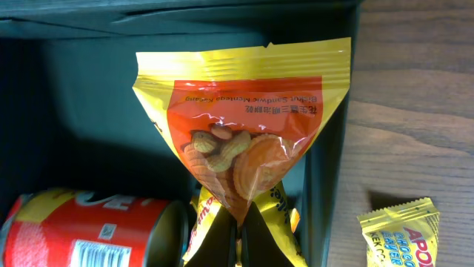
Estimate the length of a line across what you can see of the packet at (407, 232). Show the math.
Actual span ~ 4.7 cm
Edges: (363, 232), (438, 232)
Span in pixels = 438 - 363 = 75 px
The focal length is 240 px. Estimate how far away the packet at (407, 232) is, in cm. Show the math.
Depth = focal length * actual span / span in pixels = 240 * 4.7 / 75 = 15.0 cm
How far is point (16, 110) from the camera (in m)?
0.158
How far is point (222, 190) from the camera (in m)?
0.081
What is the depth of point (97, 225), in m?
0.146
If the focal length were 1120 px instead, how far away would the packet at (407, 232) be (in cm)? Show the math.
Depth = focal length * actual span / span in pixels = 1120 * 4.7 / 75 = 70.2 cm
